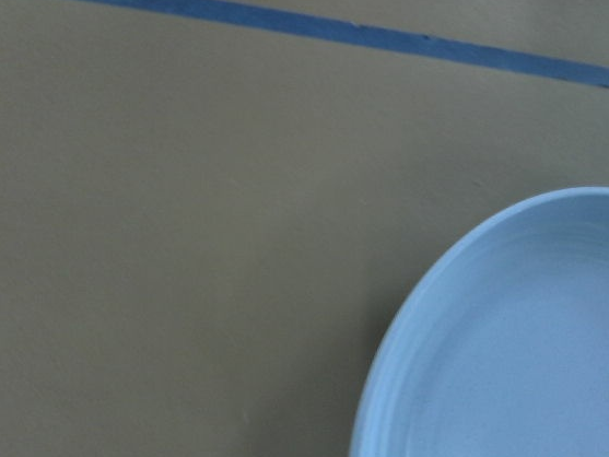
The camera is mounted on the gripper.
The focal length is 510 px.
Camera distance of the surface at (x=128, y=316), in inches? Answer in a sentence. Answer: From the lens, the surface at (x=128, y=316) is about 7.9 inches away.
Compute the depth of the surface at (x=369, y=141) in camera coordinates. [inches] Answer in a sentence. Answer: Along the camera's viewing axis, the surface at (x=369, y=141) is 9.0 inches out.
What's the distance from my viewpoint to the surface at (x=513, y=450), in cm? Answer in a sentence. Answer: From the viewpoint of this photo, the surface at (x=513, y=450) is 19.9 centimeters away.
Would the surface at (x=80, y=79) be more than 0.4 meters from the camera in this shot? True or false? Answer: False.
